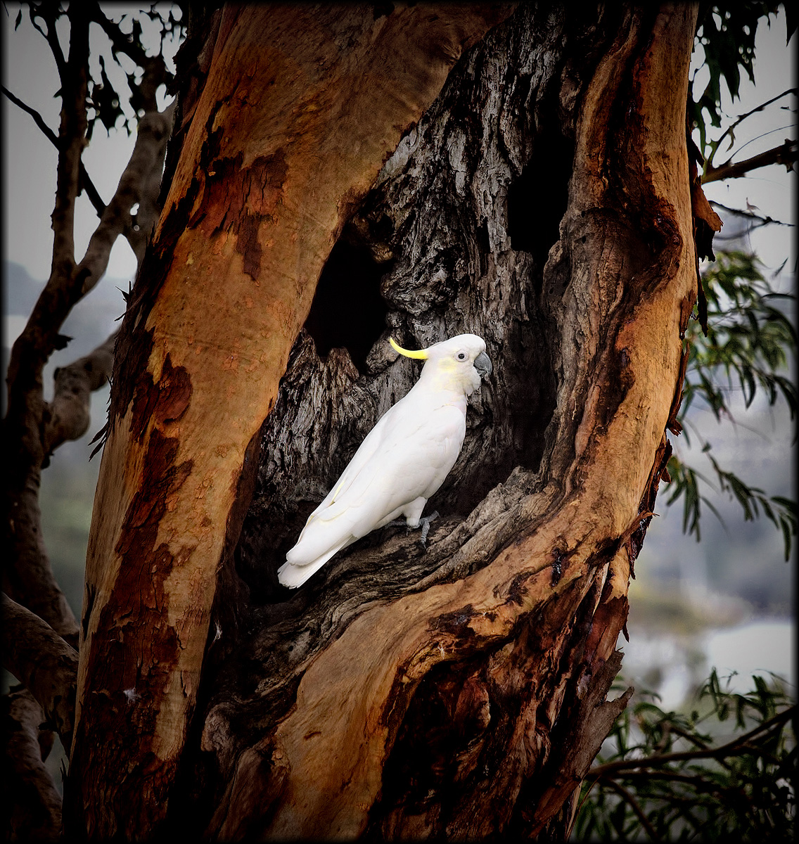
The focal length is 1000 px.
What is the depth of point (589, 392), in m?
1.372
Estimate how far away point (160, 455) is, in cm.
129.3
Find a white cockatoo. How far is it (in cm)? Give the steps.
Pixel: (397, 458)
Opposite edges: (292, 587), (482, 342)
Span in pixels = √((482 - 292)² + (587 - 342)²) = 310 px
Actual span ≈ 45.0 cm
Distance from the camera = focal length × actual span / span in pixels = 1000 × 45.0 / 310 = 145.2 cm
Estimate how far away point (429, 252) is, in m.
1.622
